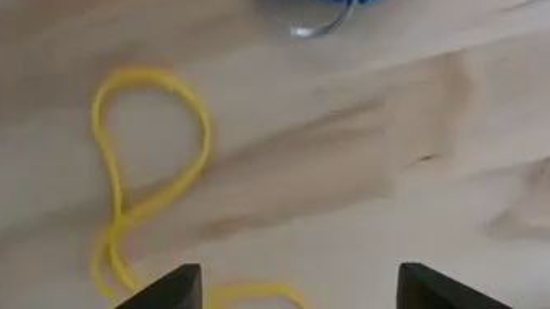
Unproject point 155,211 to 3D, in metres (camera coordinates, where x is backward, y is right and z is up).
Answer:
(-0.175, -0.040, -0.019)

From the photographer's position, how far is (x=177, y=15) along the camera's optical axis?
0.471ft

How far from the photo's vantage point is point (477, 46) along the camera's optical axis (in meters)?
0.160

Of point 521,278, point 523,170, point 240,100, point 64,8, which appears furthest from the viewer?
point 521,278

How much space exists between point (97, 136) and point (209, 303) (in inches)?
3.17

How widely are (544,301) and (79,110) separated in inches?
7.92

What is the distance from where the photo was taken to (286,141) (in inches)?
6.61

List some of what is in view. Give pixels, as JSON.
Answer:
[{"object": "yellow rubber band", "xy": [170, 201]}]

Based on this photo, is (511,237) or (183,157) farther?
(511,237)

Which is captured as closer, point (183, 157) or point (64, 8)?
point (64, 8)

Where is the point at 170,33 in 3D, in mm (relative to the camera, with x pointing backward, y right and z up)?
(-145, -29, 33)

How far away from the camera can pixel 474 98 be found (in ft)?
0.555

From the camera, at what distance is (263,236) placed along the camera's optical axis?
0.611 feet

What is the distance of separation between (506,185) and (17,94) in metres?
0.163

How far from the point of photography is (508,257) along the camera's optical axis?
0.683 feet

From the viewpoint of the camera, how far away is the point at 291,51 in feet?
0.502

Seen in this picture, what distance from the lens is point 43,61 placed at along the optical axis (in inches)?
5.68

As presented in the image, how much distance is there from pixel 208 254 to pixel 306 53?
3.13 inches
